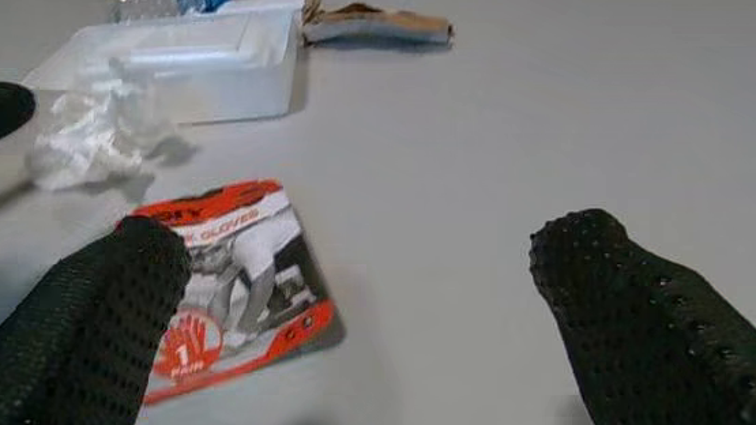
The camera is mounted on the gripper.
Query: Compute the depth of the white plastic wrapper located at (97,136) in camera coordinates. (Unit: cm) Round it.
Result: 27 centimetres.
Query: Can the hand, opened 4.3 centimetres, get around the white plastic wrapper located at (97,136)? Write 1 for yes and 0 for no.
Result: 0
